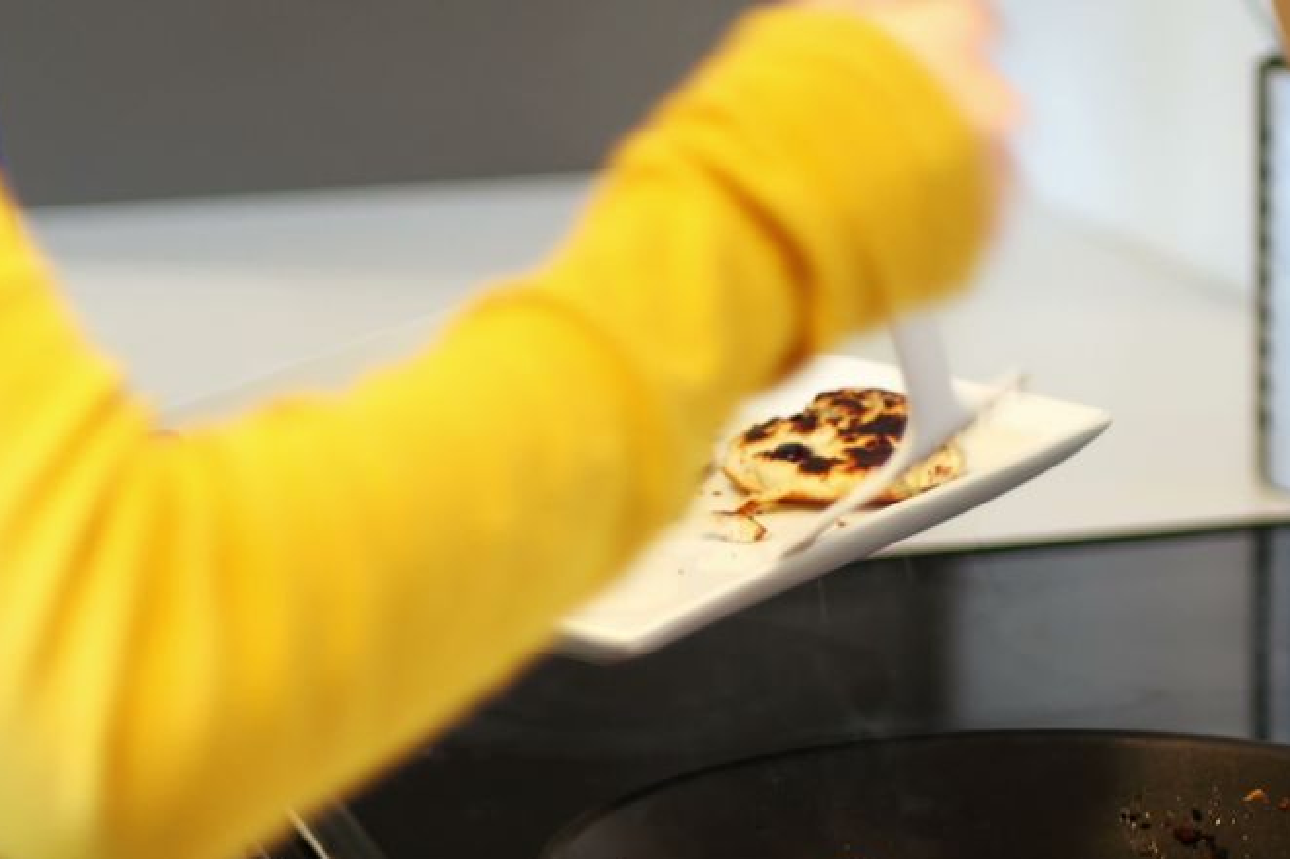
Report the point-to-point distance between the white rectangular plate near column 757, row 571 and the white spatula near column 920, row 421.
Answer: About 90mm
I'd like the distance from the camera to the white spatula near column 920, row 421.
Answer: About 1285mm
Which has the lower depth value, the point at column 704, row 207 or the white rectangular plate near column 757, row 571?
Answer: The point at column 704, row 207
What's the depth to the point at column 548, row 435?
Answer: About 975mm
